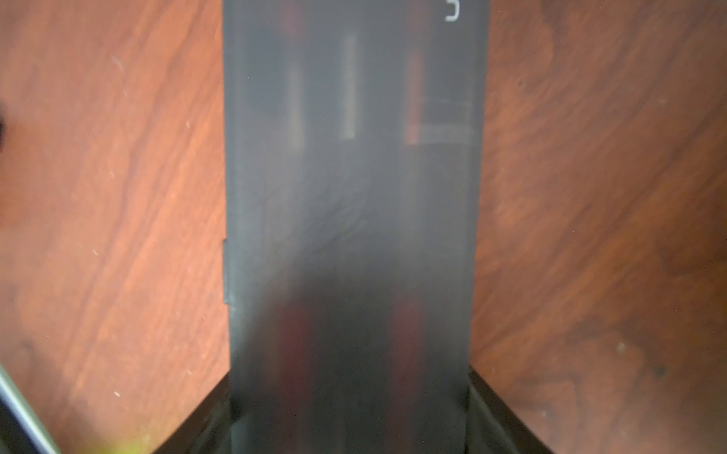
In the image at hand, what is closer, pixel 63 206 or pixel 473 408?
pixel 473 408

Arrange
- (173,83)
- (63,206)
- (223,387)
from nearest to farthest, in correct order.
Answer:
(223,387) < (173,83) < (63,206)

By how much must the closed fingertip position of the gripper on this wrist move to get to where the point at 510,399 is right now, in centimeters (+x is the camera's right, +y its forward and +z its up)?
(5.8, -0.2, -1.0)

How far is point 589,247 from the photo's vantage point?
8.5cm

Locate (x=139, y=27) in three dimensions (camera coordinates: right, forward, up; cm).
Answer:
(-10.3, 12.4, 8.9)

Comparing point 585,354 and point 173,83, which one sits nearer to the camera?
point 585,354

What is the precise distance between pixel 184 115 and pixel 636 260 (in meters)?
0.185

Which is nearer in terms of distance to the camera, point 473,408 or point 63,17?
point 473,408

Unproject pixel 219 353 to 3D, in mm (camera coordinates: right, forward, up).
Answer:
(-65, 125, -60)

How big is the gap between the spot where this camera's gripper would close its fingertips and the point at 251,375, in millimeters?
40

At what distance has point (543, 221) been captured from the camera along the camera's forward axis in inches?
3.44

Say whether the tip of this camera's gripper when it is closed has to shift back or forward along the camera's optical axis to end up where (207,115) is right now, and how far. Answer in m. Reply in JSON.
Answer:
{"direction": "forward", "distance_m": 0.022}

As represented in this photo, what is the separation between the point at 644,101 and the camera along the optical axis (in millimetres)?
79

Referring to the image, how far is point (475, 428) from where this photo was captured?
0.257ft

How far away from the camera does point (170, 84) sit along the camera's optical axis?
121mm

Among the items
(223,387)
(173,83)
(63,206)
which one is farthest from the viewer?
(63,206)

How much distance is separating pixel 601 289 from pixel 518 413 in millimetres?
50

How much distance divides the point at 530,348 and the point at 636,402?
0.034 metres

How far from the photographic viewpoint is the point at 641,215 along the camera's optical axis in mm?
81

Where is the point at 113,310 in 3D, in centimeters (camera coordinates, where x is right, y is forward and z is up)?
(-13.2, 14.1, -4.6)

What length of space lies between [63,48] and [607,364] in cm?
27.8

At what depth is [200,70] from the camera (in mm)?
117

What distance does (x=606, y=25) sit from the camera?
0.261 ft

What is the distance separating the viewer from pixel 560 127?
85 millimetres

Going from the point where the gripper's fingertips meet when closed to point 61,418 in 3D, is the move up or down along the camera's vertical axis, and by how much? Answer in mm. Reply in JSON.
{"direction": "down", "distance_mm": 65}

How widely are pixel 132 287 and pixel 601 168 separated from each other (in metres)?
0.211
